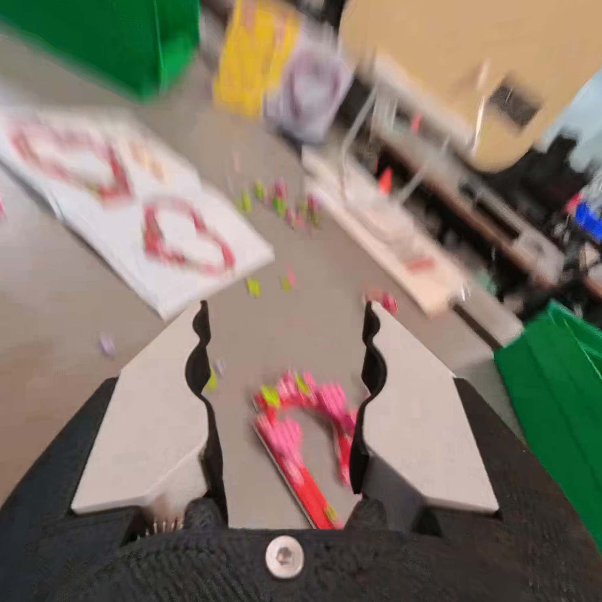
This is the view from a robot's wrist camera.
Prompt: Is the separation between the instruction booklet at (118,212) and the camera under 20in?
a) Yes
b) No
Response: a) Yes

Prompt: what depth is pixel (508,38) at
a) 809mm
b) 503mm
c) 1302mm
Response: b) 503mm

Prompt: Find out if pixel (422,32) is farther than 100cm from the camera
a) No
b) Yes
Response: a) No

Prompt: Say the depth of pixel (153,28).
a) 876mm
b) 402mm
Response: b) 402mm

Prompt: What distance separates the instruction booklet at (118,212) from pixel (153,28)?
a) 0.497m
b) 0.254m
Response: b) 0.254m

